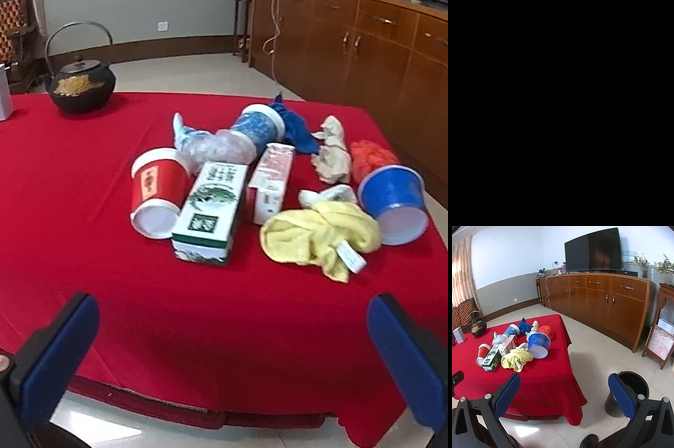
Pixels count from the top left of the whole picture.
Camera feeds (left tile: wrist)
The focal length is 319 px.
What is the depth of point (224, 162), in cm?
39.4
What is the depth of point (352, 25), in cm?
134.1
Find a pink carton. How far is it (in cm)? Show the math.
Pixel: (270, 182)
Edges: (250, 180), (286, 188)
Apparent size = √((286 − 250)² + (188 − 180)²) = 37 px
True size ≈ 3.9 cm
Distance from the camera = focal length × true size ÷ apparent size = 319 × 3.9 ÷ 37 = 33.6 cm
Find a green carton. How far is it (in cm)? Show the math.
Pixel: (211, 211)
Edges: (184, 205), (235, 217)
Apparent size = √((235 − 184)² + (217 − 205)²) = 52 px
True size ≈ 5.4 cm
Distance from the camera = focal length × true size ÷ apparent size = 319 × 5.4 ÷ 52 = 33.1 cm
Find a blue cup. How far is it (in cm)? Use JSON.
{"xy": [257, 125], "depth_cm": 43.5}
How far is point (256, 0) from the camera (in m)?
2.069
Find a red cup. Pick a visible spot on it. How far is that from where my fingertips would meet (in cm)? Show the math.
Where the fingertips would meet: pixel (229, 285), depth ≈ 13.1 cm
Red cup: pixel (155, 190), depth ≈ 31.4 cm
Ahead = object depth − fingertip depth = 31.4 − 13.1 = 18.3 cm
Right of the fingertips ≈ -7.4 cm
Down from the fingertips ≈ -4.7 cm
Total distance = √(ahead² + right² + down²) = √(18.3² + (-7.4)² + (-4.7)²) = 20.3 cm
